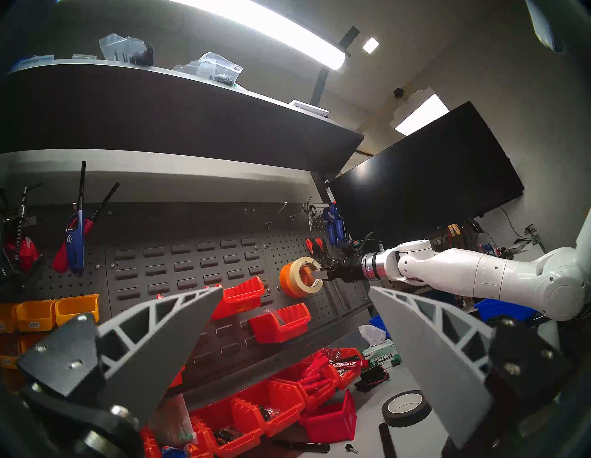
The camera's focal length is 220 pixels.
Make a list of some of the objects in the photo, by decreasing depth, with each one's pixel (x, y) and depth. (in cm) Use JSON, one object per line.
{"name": "green white box", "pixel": [385, 354], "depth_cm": 74.3}
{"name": "black flat screen monitor", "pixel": [453, 169], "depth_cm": 69.1}
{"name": "red plastic bin", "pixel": [266, 328], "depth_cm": 56.8}
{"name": "clear plastic container", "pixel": [212, 66], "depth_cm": 52.9}
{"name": "red plastic bin", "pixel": [245, 296], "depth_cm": 51.0}
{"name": "red plastic bin", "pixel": [286, 398], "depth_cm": 47.3}
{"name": "black tape roll", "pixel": [407, 408], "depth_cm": 42.6}
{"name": "red plastic bin", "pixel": [241, 415], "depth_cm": 42.5}
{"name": "red plastic bin", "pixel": [336, 422], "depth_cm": 42.0}
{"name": "clear plastic container", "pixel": [113, 47], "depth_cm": 38.0}

